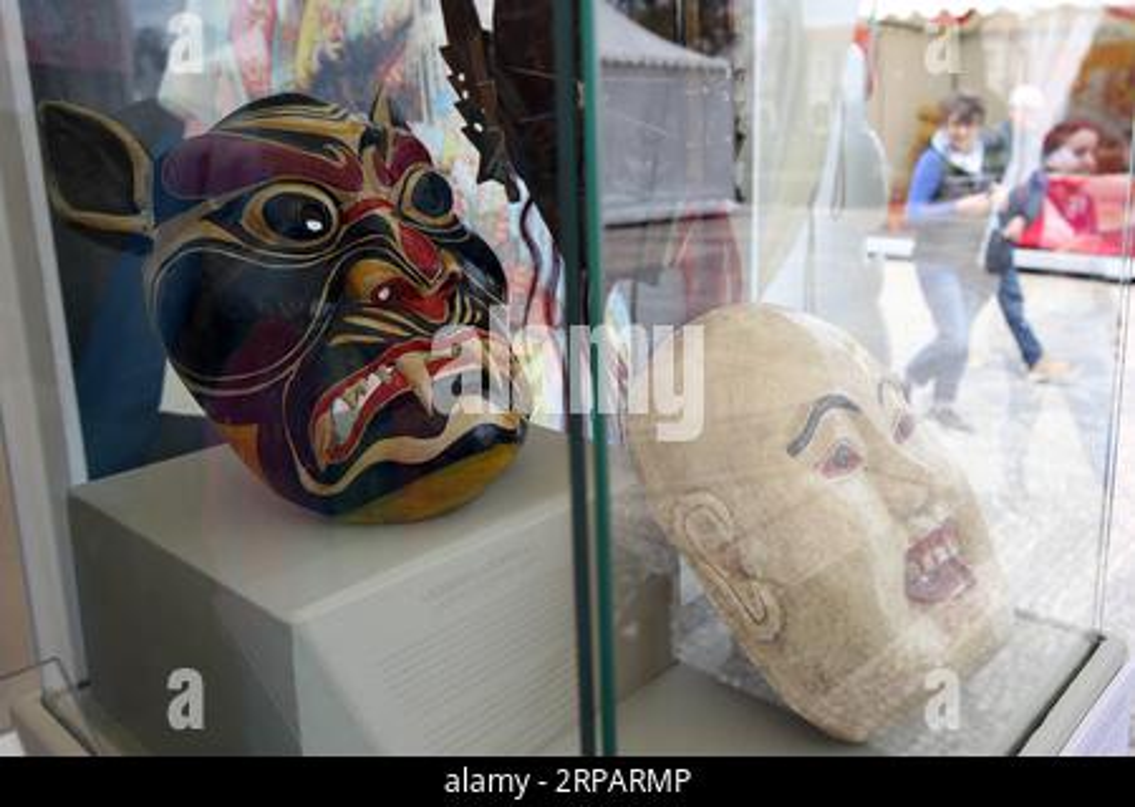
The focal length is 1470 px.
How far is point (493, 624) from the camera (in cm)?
90.7
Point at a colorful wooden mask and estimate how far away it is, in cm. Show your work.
Location: (314, 296)
Opposite edges: (46, 104), (500, 472)
Apparent size = sqrt((500 - 46)**2 + (472 - 104)**2) = 584 px
True size ~ 38.1 cm
Depth = focal length * true size / apparent size = 1470 * 38.1 / 584 = 95.9 cm
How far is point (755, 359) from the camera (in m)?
0.968
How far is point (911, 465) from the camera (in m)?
1.008
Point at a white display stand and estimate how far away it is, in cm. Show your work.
Location: (329, 616)
Opposite edges: (81, 601), (571, 631)
Apparent size = sqrt((571 - 81)**2 + (631 - 601)**2) = 491 px
True size ~ 30.3 cm
Depth = focal length * true size / apparent size = 1470 * 30.3 / 491 = 90.7 cm
